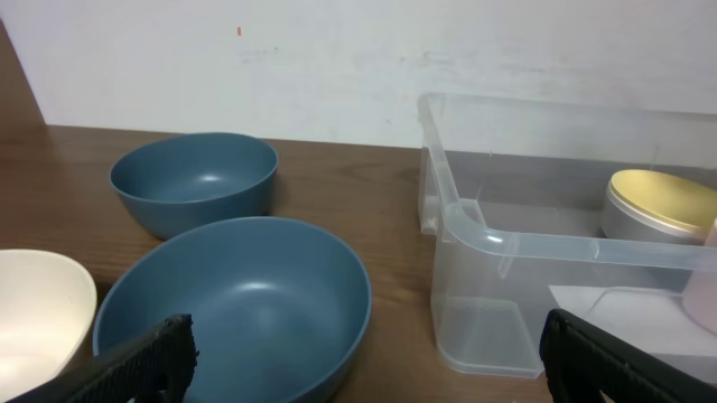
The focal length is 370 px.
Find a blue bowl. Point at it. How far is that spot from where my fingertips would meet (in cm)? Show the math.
Where the fingertips would meet: at (357, 331), depth ≈ 9.5 cm
Blue bowl: at (193, 179), depth ≈ 46.1 cm
Forward = object depth - fingertip depth = 46.1 - 9.5 = 36.6 cm
Right of the fingertips ≈ -21.3 cm
Down from the fingertips ≈ -6.3 cm
Straight-line distance = sqrt(forward^2 + right^2 + down^2) = sqrt(36.6^2 + (-21.3)^2 + (-6.3)^2) = 42.8 cm
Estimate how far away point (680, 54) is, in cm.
51.8
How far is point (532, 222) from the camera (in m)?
0.44
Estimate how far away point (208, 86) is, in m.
0.57
